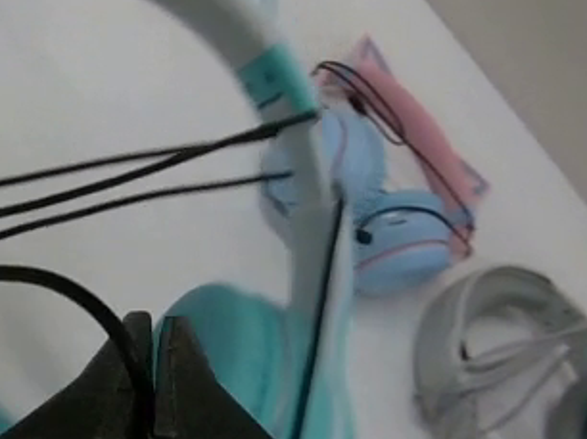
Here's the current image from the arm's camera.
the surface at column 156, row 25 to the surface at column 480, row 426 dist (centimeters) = 35.3
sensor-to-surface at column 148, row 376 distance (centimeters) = 10.5
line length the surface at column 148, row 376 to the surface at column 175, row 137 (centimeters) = 41.3
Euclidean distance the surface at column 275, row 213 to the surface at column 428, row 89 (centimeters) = 25.6
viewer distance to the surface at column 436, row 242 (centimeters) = 51.3
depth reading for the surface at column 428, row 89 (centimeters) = 71.9
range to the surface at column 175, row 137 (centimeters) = 50.6
